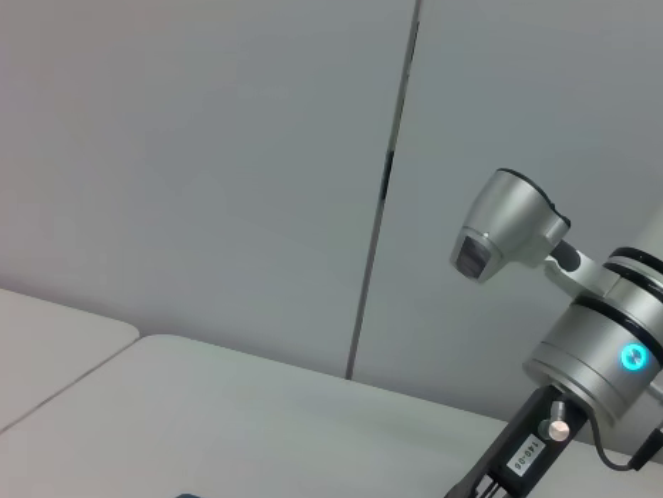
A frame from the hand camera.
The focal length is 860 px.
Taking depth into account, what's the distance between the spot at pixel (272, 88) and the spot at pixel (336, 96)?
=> Roughly 5.6 cm.
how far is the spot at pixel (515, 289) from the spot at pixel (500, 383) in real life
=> The distance is about 8.6 cm.
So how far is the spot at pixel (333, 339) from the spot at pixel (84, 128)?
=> Looks like 29.6 cm.
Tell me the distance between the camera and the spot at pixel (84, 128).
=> Its depth is about 79.0 cm.
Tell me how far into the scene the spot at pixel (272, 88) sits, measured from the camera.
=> Looks like 73.8 cm.
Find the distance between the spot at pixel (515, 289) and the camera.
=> Around 72.9 cm.
